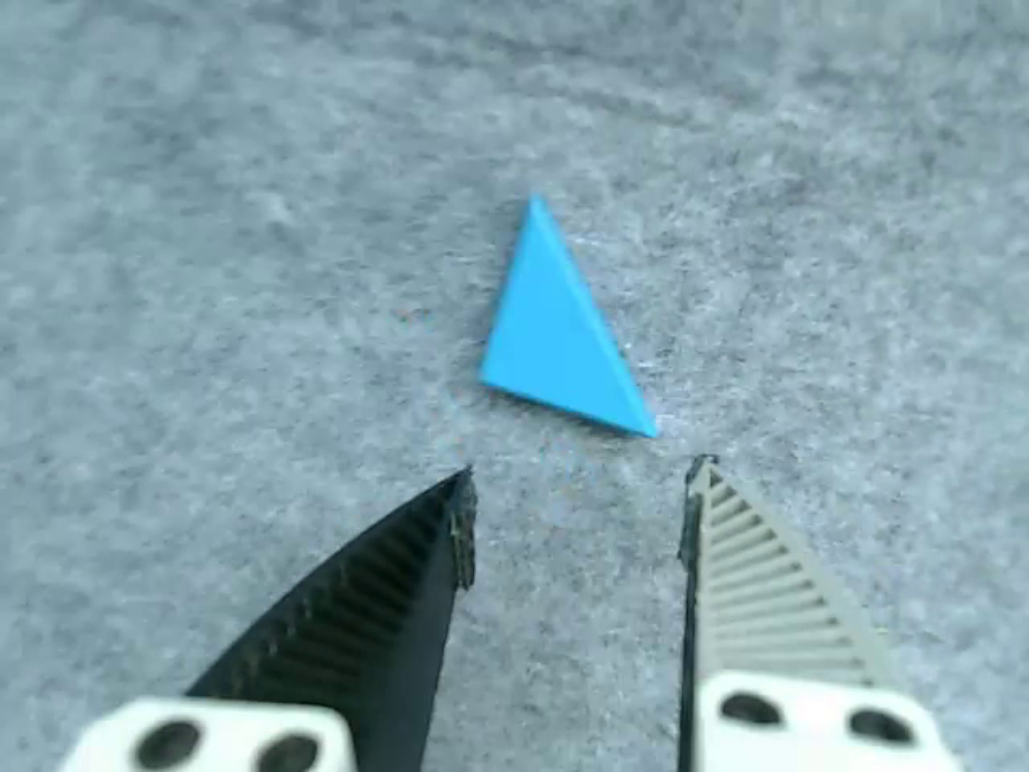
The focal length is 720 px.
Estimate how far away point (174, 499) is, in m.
0.15
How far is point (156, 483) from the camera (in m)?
0.15
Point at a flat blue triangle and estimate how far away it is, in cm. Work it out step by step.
Pixel: (558, 330)
Edge pixels: (479, 374), (599, 312)
Apparent size = sqrt((599 - 479)**2 + (374 - 312)**2) = 135 px
Physical size ~ 2.4 cm
Distance = focal length * physical size / apparent size = 720 * 2.4 / 135 = 12.8 cm
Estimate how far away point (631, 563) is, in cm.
14.6
